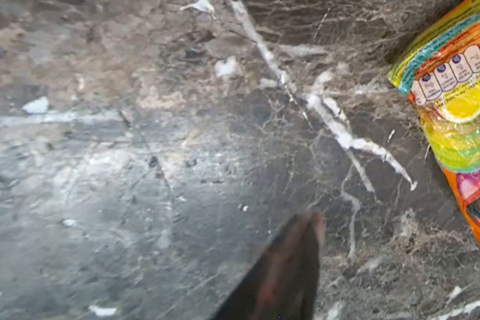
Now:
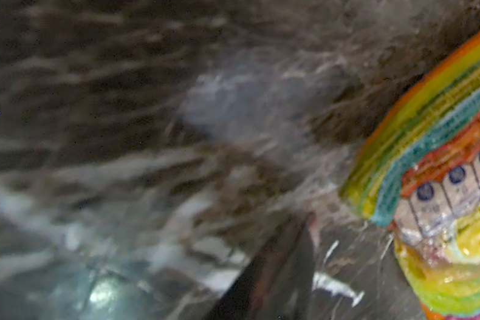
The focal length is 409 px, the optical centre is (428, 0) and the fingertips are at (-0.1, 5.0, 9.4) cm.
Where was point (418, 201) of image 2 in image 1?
[422, 81]
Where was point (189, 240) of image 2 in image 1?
[322, 96]
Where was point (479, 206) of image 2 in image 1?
[456, 86]
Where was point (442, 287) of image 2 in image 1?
[445, 140]
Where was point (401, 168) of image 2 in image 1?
[413, 65]
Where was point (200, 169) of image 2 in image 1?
[326, 59]
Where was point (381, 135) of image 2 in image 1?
[404, 54]
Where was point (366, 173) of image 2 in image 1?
[397, 69]
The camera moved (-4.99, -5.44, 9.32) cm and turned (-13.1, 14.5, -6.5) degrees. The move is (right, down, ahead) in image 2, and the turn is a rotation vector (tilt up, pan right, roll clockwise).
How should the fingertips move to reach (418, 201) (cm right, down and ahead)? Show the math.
Same point in image 1: (422, 81)
Lens distortion: small
With the camera's turn undone = (422, 81) rotated by (13.1, -14.5, 6.5) degrees = (313, -20)
Shift in y = -20 - 201 = -221 px
Pixels from centre = -20 - 0 = -20 px
Depth = (focal length * move down - pixels from centre * move ahead) / shift = (409 * (-5.44) - (-20) * 9.32) / (-221) = (-2224.96 - (-186.4)) / (-221) = -2038.56 / (-221) = 9.2 cm
Right of the camera ~ -0.2 cm
Down from the camera ~ 4.3 cm
From the fingertips = (right, down, depth) - fingertips = (-0.2, 4.3, 9.2) - (-0.1, 5.0, 9.4) = (-0.1, -0.7, -0.2) cm
Between the fingers? yes
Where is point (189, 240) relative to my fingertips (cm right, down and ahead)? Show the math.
Same point in image 1: (322, 96)
Lens distortion: small
With the camera's turn undone = (322, 96) rotated by (13.1, -14.5, 6.5) degrees = (199, -14)
Shift in y = -14 - 240 = -254 px
Pixels from centre = -14 - 0 = -14 px
Depth = (focal length * move down - pixels from centre * move ahead) / shift = (409 * (-5.44) - (-14) * 9.32) / (-254) = (-2224.96 - (-130.48)) / (-254) = -2094.48 / (-254) = 8.2 cm
Right of the camera ~ -4.8 cm
Down from the camera ~ 4.5 cm
From the fingertips = (right, down, depth) - fingertips = (-4.8, 4.5, 8.2) - (-0.1, 5.0, 9.4) = (-4.7, -0.5, -1.2) cm
Between the fingers? maybe
